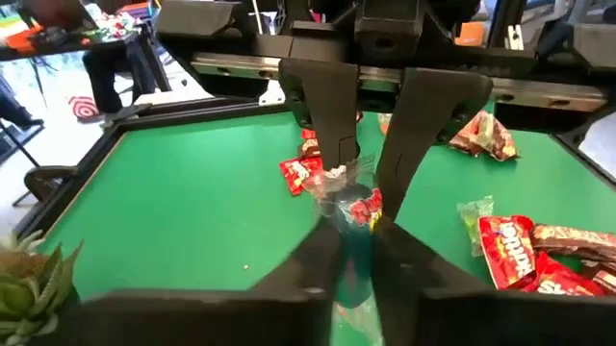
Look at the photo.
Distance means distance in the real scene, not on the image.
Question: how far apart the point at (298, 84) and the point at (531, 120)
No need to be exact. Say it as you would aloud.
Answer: eleven centimetres

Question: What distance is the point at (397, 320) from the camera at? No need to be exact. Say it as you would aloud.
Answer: seven centimetres

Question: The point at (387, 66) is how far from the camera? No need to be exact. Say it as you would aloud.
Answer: twelve centimetres

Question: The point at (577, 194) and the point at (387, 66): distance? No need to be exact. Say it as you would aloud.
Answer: thirty-eight centimetres

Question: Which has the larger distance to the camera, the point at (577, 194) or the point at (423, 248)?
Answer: the point at (577, 194)

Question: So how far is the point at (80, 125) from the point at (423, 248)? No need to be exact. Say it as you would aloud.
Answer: three hundred nine centimetres

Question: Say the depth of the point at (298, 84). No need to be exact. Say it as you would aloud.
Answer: thirteen centimetres

